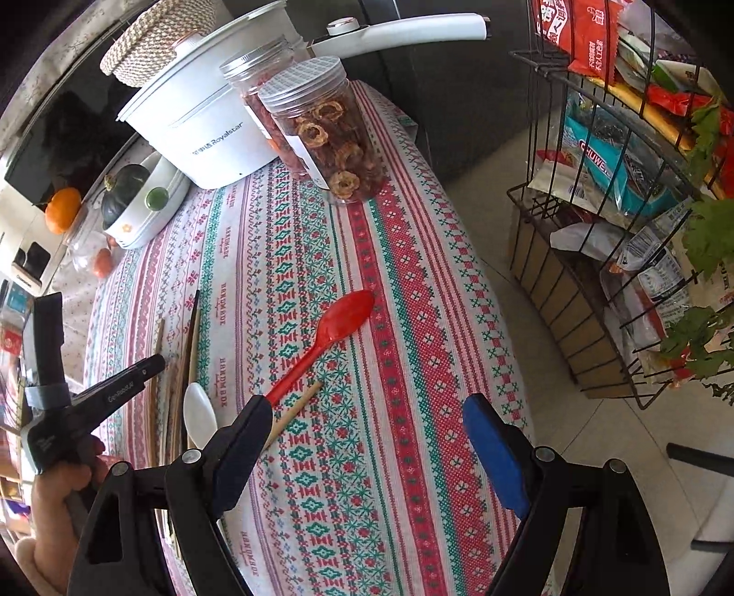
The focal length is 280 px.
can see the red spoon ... Yes.
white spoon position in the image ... 198,413
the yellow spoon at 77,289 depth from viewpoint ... No yellow spoon in this image.
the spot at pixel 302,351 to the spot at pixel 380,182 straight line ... 15cm.
